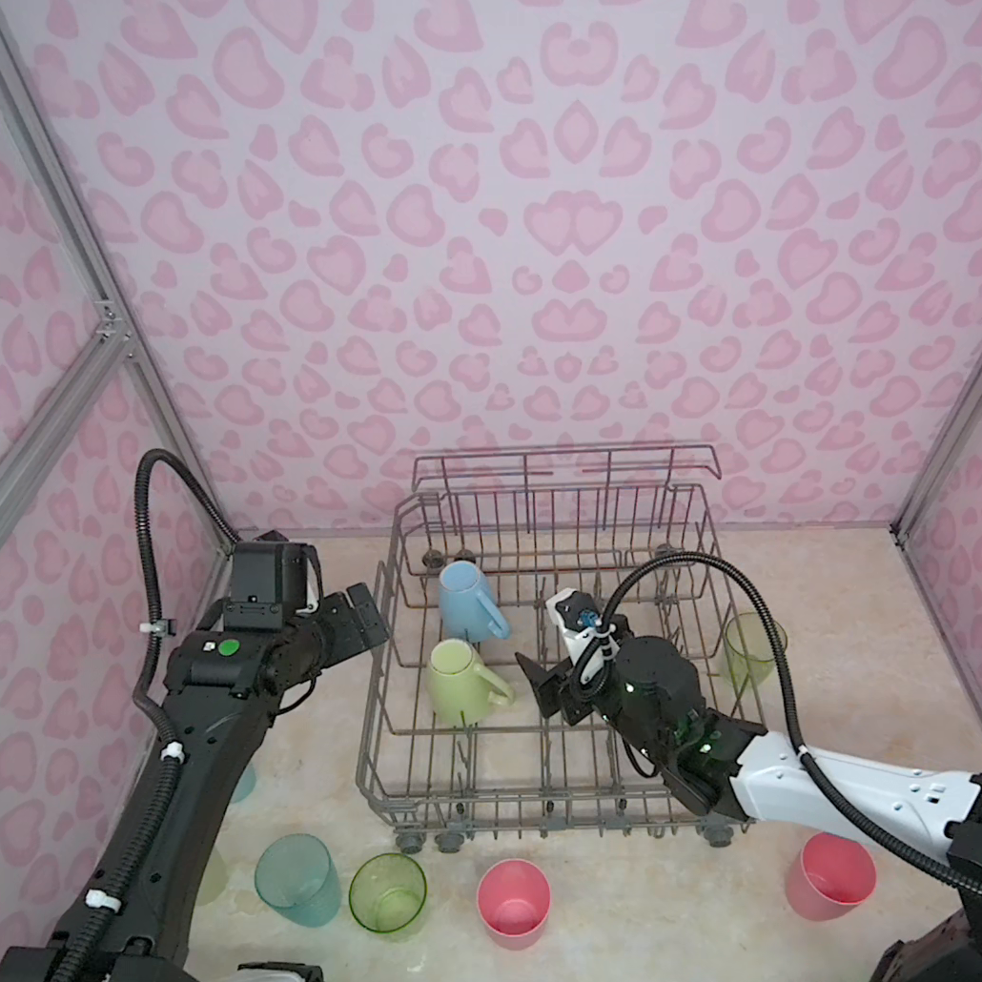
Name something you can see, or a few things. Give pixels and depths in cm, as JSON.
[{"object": "teal plastic cup front", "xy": [296, 876], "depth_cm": 75.7}, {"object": "green transparent plastic cup", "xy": [388, 891], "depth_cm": 84.6}]
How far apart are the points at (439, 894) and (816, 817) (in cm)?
47.9
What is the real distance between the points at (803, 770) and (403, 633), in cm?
67.3
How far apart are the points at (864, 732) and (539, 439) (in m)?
0.640
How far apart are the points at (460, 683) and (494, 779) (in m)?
0.151
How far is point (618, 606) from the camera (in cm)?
66.6
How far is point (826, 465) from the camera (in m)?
1.167
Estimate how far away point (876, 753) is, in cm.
96.8
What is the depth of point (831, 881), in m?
0.848
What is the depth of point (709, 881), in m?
0.859
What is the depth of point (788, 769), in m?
0.573
